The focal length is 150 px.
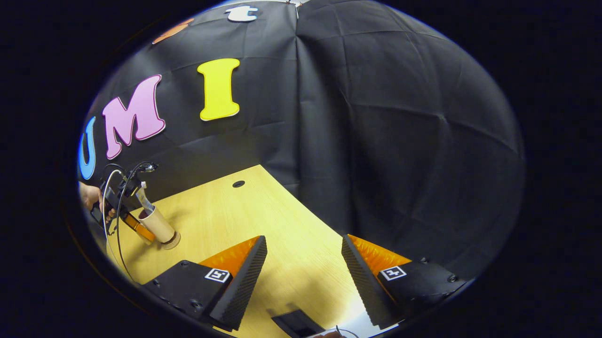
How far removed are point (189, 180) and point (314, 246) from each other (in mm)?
631

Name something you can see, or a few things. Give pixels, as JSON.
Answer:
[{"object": "round coaster", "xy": [170, 242]}, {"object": "cup", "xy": [157, 225]}]

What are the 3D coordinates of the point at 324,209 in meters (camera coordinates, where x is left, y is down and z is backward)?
(-0.119, 0.211, -0.749)

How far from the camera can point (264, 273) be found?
0.681 feet

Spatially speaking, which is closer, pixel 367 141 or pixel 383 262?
pixel 383 262

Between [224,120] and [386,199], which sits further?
[224,120]

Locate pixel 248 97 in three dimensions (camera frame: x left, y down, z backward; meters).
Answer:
(0.221, -0.361, -0.538)

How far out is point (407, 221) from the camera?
416 millimetres

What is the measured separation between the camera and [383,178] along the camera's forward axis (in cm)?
47.1

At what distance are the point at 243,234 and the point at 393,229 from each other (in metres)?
0.52

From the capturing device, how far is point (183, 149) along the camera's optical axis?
484mm

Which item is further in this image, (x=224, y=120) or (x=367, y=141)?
(x=224, y=120)

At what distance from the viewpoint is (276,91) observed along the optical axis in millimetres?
585

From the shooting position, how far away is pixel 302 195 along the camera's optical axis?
0.80m

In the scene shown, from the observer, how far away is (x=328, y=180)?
0.68 metres

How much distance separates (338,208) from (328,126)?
1.446 feet

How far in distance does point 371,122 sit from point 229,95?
0.55 metres

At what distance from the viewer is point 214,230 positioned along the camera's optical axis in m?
0.33
